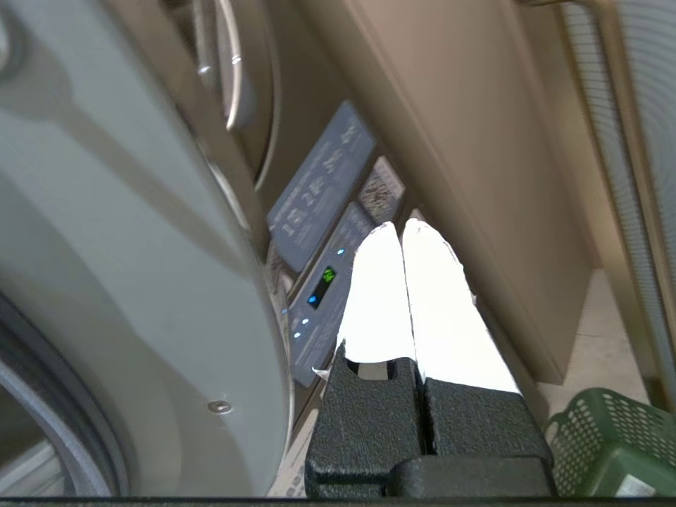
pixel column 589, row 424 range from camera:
1.126 metres.
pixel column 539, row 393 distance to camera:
1.330 metres.
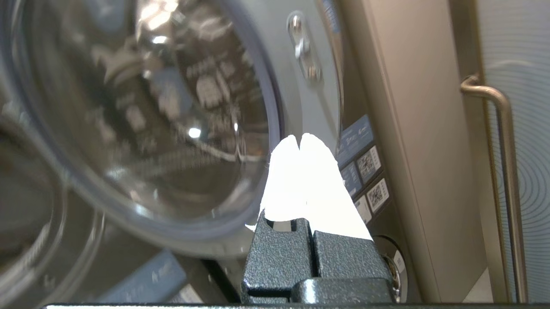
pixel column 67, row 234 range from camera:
0.539 metres.
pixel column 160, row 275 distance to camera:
0.630 metres.
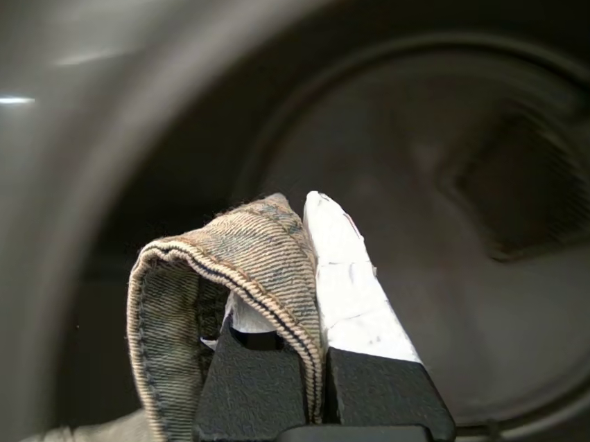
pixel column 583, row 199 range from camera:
0.670 metres.
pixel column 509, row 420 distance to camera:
0.742 metres.
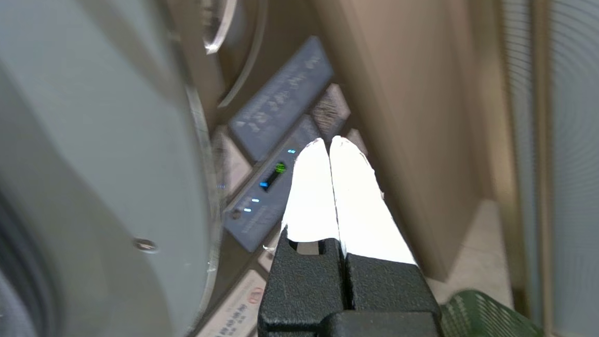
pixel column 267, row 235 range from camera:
0.666 metres.
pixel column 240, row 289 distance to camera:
0.635 metres.
